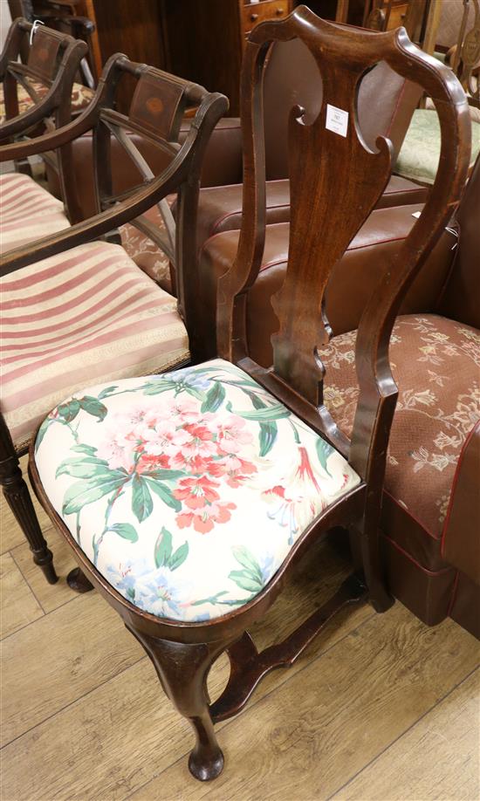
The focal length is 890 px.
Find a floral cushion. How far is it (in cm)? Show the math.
Pixel: (188, 485)
Opposite edges: (38, 467), (353, 488)
Apparent span = sqrt((353 - 38)**2 + (488 - 467)**2) = 316 px
Physical span ~ 41.8 cm
Depth = focal length * physical span / apparent span = 890 * 41.8 / 316 = 117.7 cm
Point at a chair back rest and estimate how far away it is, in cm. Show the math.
Pixel: (336, 215)
Opposite edges: (318, 428), (353, 30)
Apparent span = sqrt((353 - 318)**2 + (428 - 30)**2) = 400 px
Physical span ~ 50.6 cm
Depth = focal length * physical span / apparent span = 890 * 50.6 / 400 = 112.6 cm
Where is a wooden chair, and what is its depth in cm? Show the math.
Pixel: (245, 425)
Opposite edges: (193, 770), (392, 32)
Apparent span = sqrt((392 - 193)**2 + (770 - 32)**2) = 764 px
Physical span ~ 99.7 cm
Depth = focal length * physical span / apparent span = 890 * 99.7 / 764 = 116.1 cm
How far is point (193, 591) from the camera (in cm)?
106.9
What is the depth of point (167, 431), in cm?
124.1
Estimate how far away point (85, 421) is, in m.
1.266
